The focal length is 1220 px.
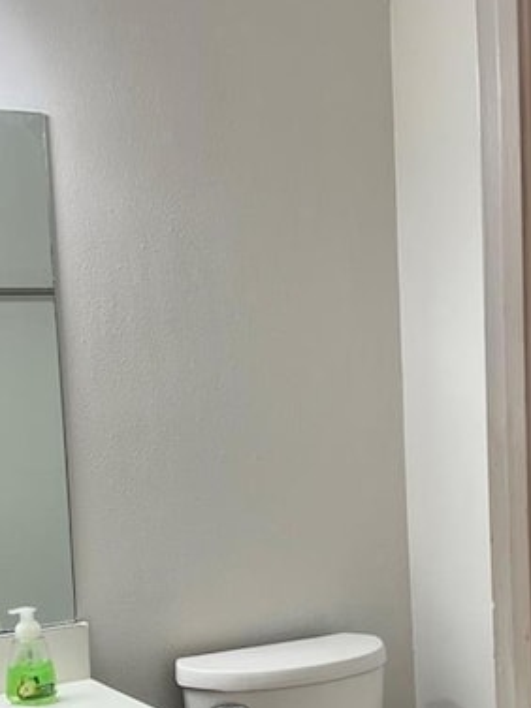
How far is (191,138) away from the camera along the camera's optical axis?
2302mm

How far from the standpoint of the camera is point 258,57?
239 centimetres

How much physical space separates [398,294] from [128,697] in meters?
1.01

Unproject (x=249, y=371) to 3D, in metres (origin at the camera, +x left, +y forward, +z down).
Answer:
(0.03, 2.35, 0.04)

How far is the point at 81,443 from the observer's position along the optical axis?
2153 mm

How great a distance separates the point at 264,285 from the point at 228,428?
0.29 metres

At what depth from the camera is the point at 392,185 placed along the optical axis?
2.54 m

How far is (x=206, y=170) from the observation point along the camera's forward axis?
232 centimetres

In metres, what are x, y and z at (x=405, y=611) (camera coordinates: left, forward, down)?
(-0.30, 2.53, 0.54)

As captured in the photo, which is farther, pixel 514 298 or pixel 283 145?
pixel 283 145

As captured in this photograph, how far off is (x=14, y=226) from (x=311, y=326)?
24.6 inches

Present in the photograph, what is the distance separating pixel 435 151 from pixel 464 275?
26cm

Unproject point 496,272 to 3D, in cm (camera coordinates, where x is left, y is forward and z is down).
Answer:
(-19, 100, -6)

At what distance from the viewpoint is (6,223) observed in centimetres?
212

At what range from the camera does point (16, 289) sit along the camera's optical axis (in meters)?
2.12

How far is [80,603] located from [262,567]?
1.28 ft

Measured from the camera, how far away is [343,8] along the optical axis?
98.3 inches

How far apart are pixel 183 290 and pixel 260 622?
0.65 m

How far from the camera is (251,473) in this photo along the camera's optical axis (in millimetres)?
2339

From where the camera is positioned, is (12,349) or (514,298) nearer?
(514,298)

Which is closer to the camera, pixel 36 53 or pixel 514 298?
pixel 514 298
